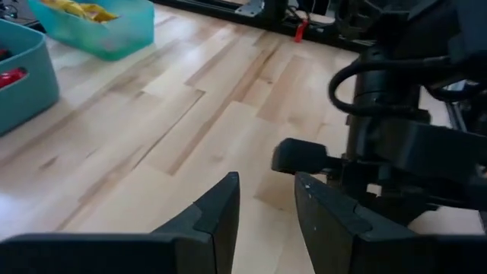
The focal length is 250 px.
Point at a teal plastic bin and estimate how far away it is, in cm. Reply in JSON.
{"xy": [112, 39], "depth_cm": 39.5}
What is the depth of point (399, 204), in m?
0.19
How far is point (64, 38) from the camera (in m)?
0.43
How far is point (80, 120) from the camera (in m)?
0.31
